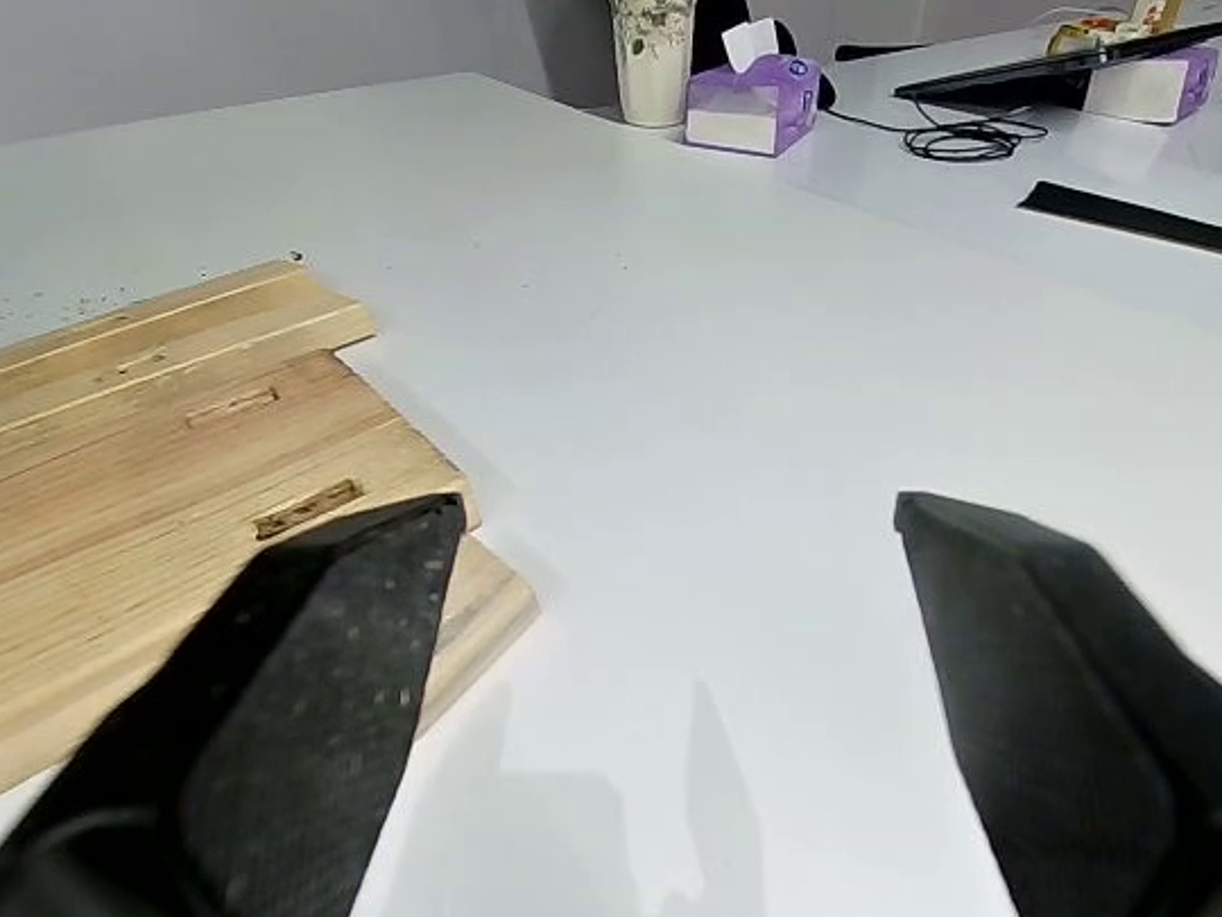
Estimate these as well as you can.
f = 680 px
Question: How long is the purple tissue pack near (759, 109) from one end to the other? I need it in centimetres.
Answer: ~12.6 centimetres.

